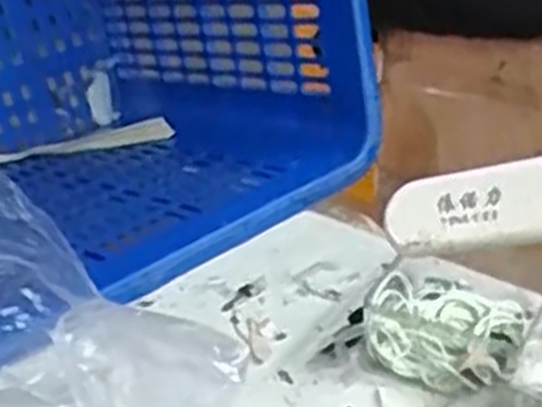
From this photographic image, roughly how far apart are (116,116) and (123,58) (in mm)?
62

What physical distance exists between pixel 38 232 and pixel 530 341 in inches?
12.09

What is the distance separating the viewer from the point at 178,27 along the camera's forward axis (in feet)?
3.041

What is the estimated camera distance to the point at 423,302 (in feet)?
2.034

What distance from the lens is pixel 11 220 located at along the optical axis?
0.498 metres

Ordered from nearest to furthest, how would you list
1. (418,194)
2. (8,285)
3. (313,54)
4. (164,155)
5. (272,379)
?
(418,194), (8,285), (272,379), (313,54), (164,155)

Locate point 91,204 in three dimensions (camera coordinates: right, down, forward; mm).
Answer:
(-157, 1, 826)

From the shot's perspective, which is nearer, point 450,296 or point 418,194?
point 418,194

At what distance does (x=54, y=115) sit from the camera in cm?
99.5

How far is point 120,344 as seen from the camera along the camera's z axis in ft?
1.522

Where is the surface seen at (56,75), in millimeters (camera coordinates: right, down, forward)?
(-223, -133, 987)

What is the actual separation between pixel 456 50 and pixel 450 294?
43.94 inches

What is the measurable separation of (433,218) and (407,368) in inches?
10.62

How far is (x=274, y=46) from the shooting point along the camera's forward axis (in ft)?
2.723

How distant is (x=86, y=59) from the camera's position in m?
1.015

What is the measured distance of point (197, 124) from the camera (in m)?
0.933

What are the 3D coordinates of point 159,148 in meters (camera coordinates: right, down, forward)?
(-0.108, -0.053, 0.920)

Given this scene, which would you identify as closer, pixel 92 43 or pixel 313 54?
pixel 313 54

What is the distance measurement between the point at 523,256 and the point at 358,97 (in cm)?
101.1

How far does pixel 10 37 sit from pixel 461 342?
0.604m

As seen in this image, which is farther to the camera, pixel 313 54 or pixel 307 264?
pixel 313 54

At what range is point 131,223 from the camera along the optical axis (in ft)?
2.467

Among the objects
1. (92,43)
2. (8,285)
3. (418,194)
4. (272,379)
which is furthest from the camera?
(92,43)
